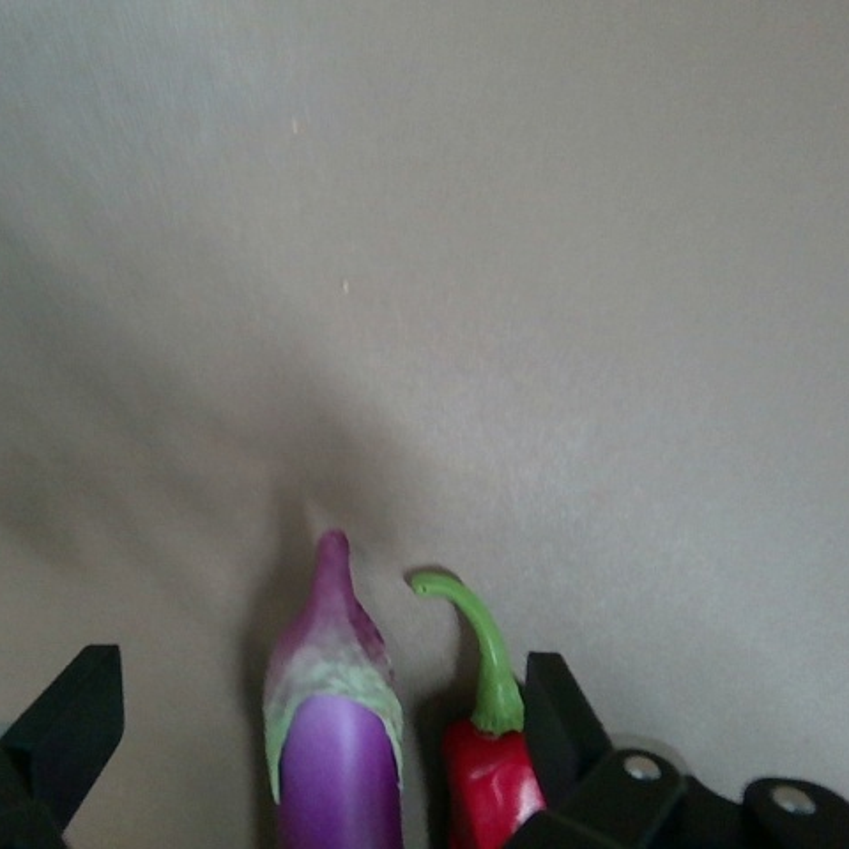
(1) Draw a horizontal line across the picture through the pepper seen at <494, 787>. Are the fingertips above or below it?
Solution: above
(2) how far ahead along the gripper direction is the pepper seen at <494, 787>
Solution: 15 millimetres
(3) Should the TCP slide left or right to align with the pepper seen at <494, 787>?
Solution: right
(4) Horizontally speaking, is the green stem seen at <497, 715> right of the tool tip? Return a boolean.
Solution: true
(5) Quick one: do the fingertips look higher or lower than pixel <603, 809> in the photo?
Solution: higher
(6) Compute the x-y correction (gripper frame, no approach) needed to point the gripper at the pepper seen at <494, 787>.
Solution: right: 44 millimetres and down: 34 millimetres
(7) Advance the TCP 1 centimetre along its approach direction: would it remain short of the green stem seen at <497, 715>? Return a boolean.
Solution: true
